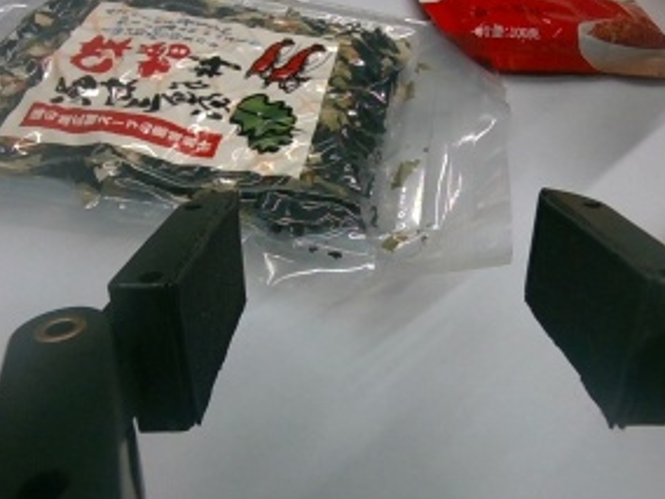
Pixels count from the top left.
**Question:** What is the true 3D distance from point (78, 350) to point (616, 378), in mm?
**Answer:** 81 millimeters

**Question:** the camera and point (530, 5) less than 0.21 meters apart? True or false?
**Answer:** False

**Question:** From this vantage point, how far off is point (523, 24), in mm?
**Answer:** 257 millimeters

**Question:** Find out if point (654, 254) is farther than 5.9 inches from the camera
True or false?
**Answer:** False

